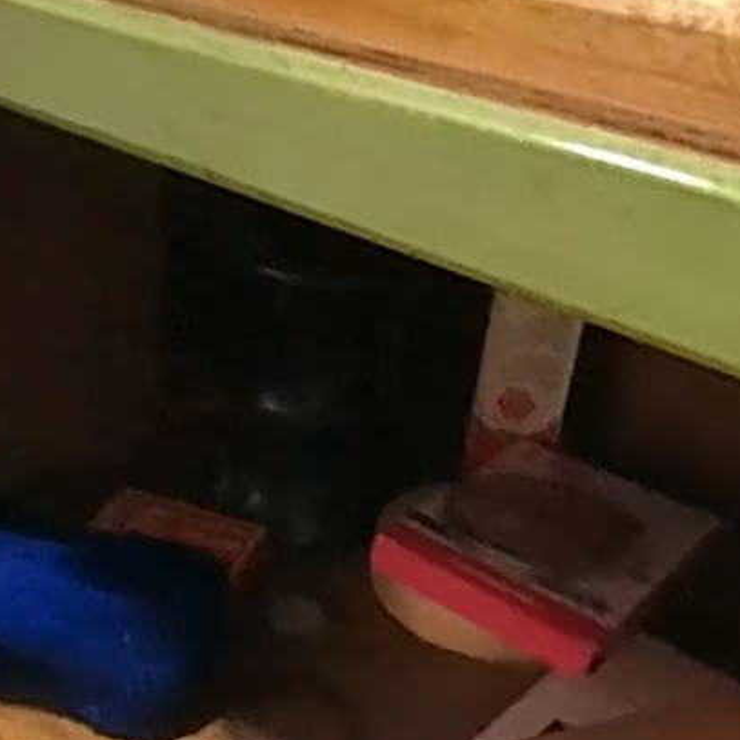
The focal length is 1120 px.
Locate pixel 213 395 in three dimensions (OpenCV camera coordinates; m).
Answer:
(-0.072, 0.012, 0.512)

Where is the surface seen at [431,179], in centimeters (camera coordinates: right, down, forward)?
(0.9, -3.0, 18.0)

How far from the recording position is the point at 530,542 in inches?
18.32

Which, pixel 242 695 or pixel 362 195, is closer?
pixel 362 195

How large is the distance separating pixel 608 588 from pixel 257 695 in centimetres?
14.5

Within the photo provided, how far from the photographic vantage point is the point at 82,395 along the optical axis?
50.5 cm

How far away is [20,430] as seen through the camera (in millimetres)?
512

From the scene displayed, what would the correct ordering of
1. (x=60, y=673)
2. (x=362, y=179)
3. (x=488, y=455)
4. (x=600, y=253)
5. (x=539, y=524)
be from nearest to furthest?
(x=600, y=253), (x=362, y=179), (x=60, y=673), (x=539, y=524), (x=488, y=455)

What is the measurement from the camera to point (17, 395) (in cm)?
50.1

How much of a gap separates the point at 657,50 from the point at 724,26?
0.39 inches

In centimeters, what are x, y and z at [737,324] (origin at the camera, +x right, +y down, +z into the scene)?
(5.0, -0.6, 15.8)

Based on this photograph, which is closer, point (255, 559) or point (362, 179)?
point (362, 179)

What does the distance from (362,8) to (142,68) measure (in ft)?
0.139

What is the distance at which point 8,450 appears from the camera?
516mm

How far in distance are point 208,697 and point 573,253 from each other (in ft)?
0.938

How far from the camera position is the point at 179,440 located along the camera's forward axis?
521 mm

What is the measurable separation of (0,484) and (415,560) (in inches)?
8.25

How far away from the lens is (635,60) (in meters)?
0.184

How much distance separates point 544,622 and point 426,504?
0.080 m

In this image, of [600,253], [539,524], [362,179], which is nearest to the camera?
[600,253]

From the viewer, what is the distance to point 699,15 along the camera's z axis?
0.177 m

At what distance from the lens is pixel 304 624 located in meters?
0.468

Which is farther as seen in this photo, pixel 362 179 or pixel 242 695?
pixel 242 695
